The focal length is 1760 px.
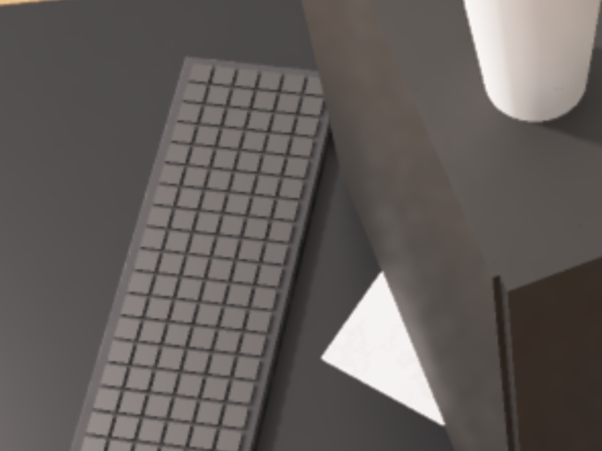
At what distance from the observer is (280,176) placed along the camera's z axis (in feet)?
4.510

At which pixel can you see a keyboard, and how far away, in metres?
(207,282), 1.335 metres

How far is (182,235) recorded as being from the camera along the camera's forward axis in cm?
135.8

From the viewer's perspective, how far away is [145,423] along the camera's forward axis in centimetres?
128.6

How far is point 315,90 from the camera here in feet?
4.611

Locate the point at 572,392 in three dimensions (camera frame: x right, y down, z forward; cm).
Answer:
(13.4, 8.3, 86.5)

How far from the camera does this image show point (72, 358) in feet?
4.394

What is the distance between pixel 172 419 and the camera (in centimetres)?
128.6

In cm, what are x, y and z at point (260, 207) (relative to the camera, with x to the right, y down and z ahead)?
(-3.1, -1.4, 136.1)

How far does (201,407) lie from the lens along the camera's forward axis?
4.221 ft

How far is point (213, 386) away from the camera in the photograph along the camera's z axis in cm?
129.3
